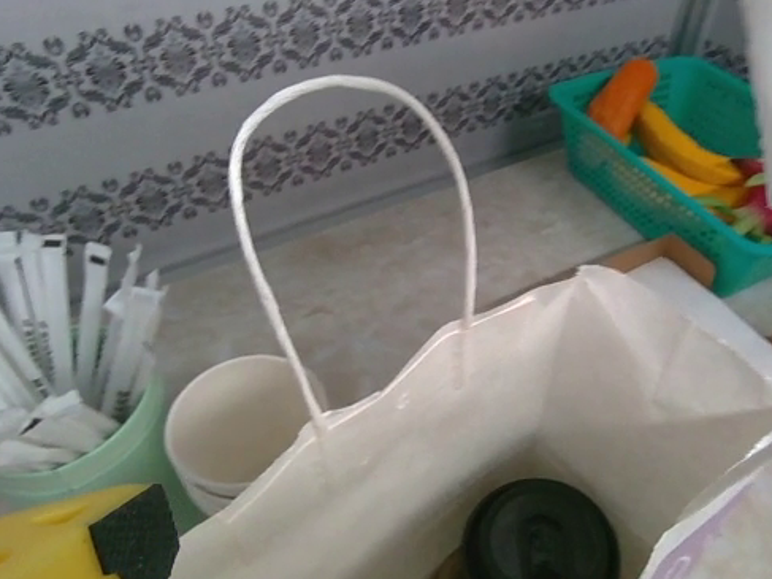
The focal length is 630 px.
- Give the distance from the end effector fingertips to the white paper bag at (588, 384). Use a full sentence.
- The white paper bag at (588, 384) sits 23.9 cm from the gripper's fingertips.
